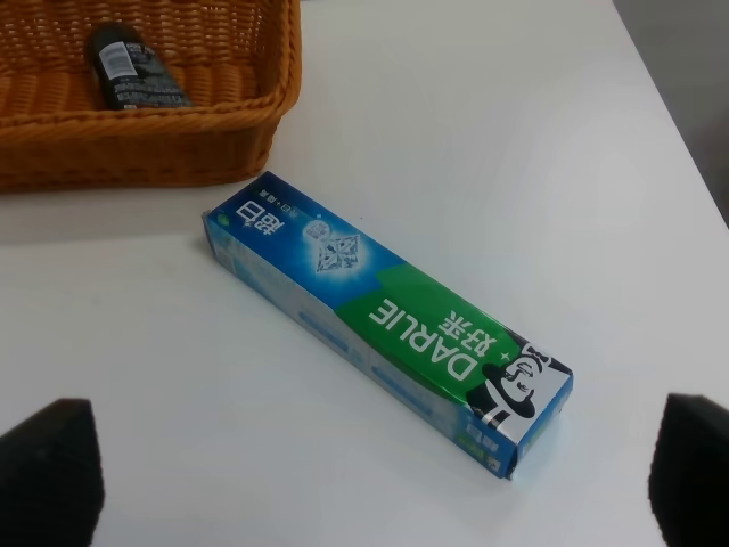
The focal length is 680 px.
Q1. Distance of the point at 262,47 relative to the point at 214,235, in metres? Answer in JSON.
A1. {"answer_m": 0.182}

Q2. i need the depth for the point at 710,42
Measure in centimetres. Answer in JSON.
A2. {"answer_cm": 77.5}

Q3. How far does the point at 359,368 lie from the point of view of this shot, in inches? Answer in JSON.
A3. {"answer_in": 16.5}

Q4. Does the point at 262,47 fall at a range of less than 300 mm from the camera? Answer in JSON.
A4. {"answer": false}

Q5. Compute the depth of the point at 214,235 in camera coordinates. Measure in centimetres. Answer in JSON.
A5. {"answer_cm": 44.7}

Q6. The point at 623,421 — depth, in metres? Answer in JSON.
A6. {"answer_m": 0.399}

